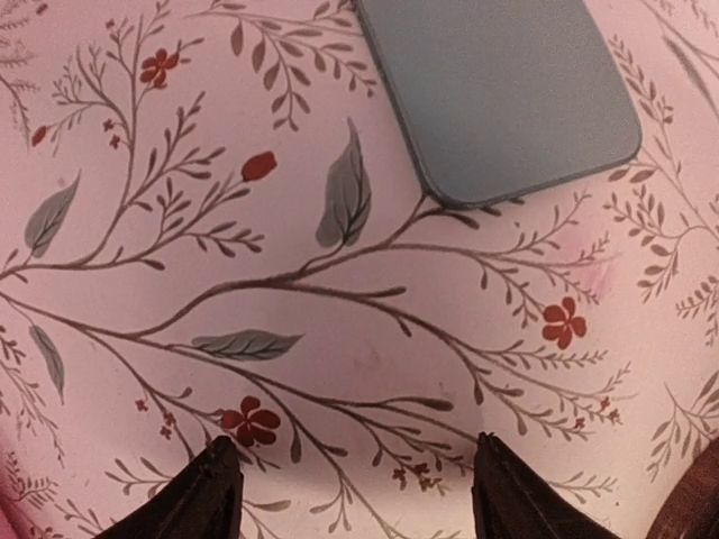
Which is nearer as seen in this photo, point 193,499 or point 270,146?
point 193,499

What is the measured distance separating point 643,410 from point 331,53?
146 mm

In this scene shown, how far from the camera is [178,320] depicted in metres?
0.096

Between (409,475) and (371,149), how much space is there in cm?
8.9

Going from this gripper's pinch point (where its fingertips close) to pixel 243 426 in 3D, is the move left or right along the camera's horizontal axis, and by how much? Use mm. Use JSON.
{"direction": "left", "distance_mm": 31}

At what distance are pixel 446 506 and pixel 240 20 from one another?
156mm

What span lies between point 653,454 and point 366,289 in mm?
119

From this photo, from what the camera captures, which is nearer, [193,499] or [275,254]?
[193,499]

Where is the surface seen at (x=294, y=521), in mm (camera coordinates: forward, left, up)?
(97, 18, -78)

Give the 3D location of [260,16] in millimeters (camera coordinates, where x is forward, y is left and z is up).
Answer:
(94, 28, 73)

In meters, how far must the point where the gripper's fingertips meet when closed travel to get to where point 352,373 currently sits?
0.024

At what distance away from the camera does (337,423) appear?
96mm

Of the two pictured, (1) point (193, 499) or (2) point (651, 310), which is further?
(2) point (651, 310)

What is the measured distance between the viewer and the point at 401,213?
3.73 inches

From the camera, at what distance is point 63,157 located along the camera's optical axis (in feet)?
0.312

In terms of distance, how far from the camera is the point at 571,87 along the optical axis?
93 millimetres

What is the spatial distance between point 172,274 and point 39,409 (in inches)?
3.12

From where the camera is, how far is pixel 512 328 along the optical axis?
0.312 feet

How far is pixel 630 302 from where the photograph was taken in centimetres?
9.4

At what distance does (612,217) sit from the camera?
9.4cm

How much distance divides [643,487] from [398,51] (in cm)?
16.8

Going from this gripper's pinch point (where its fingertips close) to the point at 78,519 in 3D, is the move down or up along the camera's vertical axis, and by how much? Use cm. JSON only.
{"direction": "down", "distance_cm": 4.7}

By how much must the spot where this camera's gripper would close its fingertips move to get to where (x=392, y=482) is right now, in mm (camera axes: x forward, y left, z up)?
(2, -10, -10)

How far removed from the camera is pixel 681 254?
94 millimetres

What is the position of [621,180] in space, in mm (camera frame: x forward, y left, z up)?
(94, -79, 25)
